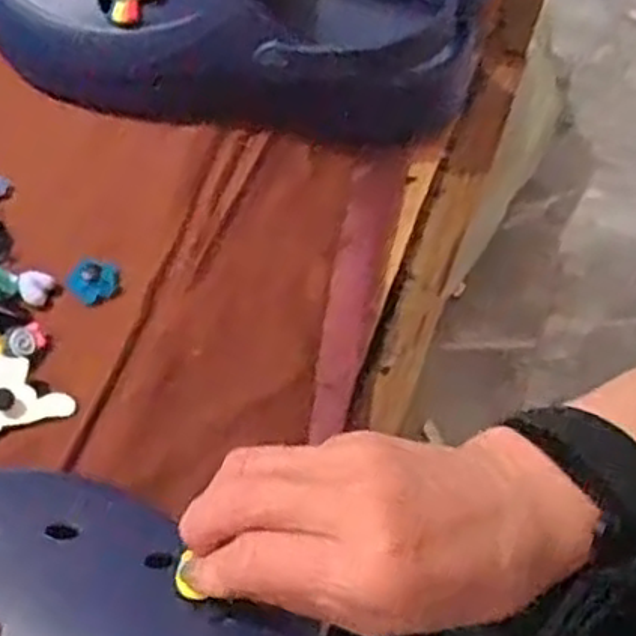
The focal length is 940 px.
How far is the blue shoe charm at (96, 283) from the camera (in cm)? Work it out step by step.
Edge pixels: (63, 283), (122, 283)
True span ≈ 3.0 cm
Apparent span = 122 − 63 = 59 px
Distance = focal length × true span / apparent span = 940 × 3.0 / 59 = 47.8 cm
